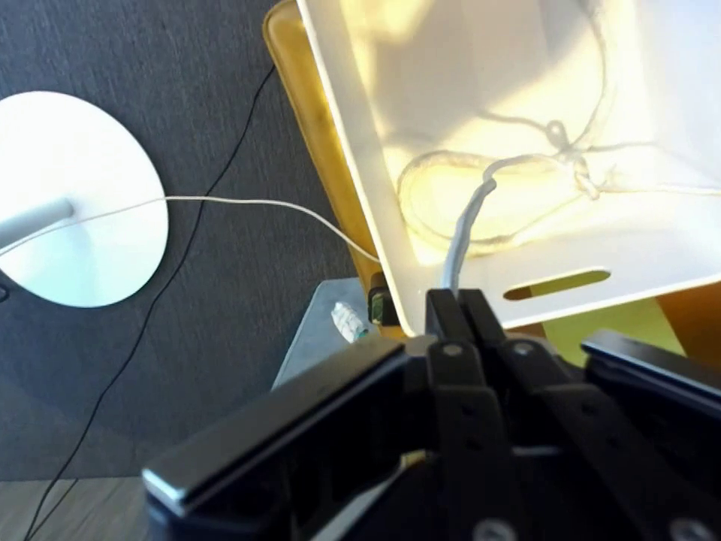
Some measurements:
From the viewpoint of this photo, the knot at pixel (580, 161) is 57.5 cm away.
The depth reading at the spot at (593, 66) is 54.7 cm.
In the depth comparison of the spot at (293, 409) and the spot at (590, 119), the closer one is the spot at (293, 409).
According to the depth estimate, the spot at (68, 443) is 170.9 cm from the camera.
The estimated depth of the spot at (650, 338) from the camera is 52.4 cm.
